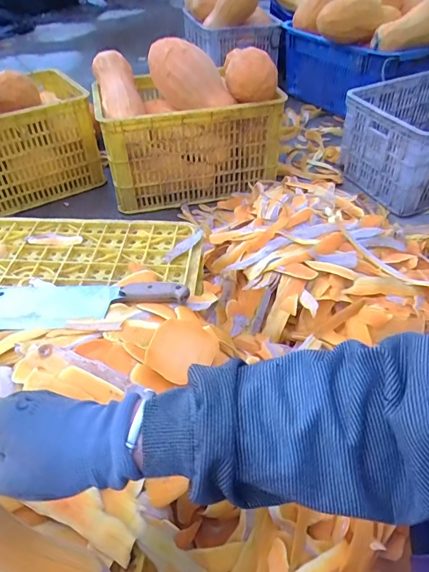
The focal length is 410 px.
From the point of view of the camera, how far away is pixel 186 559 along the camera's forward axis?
393 millimetres

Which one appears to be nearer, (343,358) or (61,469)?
(61,469)

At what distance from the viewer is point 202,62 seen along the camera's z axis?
1.251m

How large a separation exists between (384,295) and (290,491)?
57.6 centimetres

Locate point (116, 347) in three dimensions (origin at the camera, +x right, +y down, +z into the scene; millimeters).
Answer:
(-118, 74, 486)

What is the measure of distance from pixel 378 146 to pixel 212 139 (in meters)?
0.576

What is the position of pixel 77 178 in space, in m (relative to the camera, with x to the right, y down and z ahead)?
(-0.472, -0.369, 1.394)

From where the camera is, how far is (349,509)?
10.05 inches

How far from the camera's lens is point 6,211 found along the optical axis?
1.316 m

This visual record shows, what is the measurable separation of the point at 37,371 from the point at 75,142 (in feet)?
3.584

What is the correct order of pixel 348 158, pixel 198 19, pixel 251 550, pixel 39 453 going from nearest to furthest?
pixel 39 453
pixel 251 550
pixel 348 158
pixel 198 19

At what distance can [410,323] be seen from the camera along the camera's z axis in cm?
71.4

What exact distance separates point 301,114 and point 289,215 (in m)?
1.619

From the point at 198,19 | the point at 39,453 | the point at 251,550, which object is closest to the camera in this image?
the point at 39,453

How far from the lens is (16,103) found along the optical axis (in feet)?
4.041

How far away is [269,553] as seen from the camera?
438 mm

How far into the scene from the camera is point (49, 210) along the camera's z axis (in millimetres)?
1381

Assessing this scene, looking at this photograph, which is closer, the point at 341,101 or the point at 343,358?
the point at 343,358

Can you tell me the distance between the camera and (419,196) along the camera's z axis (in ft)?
4.232

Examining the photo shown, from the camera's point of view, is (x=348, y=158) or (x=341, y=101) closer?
(x=348, y=158)

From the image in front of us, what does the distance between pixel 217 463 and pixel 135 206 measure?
1.116m

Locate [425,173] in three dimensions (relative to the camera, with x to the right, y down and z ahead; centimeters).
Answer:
(66.0, -35.3, 126.7)

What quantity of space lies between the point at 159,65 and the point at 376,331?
101.4cm
